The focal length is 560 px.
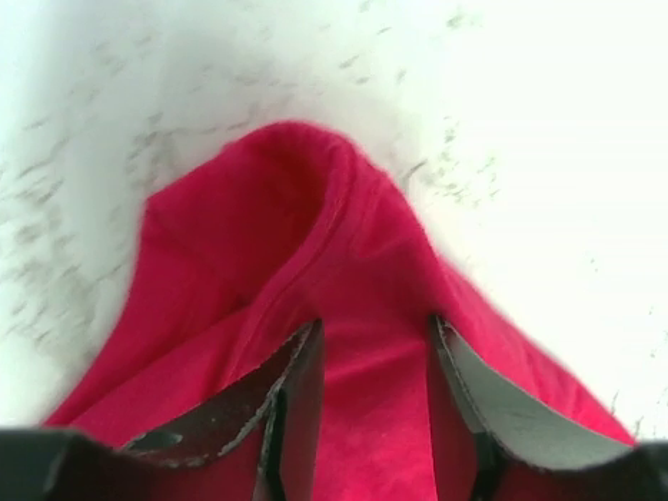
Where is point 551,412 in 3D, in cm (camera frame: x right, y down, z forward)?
(3.3, 2.4, 8.2)

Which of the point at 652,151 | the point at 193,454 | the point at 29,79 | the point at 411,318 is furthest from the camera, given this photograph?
the point at 652,151

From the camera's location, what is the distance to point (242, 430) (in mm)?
77

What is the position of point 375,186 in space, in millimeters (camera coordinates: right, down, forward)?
(11, -17, 153)

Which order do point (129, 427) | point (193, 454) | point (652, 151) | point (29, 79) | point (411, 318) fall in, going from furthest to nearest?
point (652, 151), point (411, 318), point (129, 427), point (29, 79), point (193, 454)

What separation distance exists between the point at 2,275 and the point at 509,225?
15.1 centimetres

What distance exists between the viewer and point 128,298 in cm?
14.5

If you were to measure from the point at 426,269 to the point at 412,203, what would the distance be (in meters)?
0.024

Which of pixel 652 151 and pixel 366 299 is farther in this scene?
pixel 652 151

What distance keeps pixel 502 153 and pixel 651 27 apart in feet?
0.258

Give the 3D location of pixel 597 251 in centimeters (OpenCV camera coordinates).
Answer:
(10.6, 0.0, 21.8)

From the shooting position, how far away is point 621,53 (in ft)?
0.634

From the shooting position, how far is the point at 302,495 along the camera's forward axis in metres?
0.106

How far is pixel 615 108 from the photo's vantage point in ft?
0.657

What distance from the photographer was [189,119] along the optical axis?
0.458ft

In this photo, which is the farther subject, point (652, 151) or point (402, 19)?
point (652, 151)

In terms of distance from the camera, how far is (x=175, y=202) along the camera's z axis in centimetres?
14.1

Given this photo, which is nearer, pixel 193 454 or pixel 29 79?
pixel 193 454

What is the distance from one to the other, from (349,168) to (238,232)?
3.3 centimetres

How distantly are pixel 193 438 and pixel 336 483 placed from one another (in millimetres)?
124

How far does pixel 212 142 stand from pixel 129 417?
7.2 cm

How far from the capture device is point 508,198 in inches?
7.48

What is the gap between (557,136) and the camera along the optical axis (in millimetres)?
191
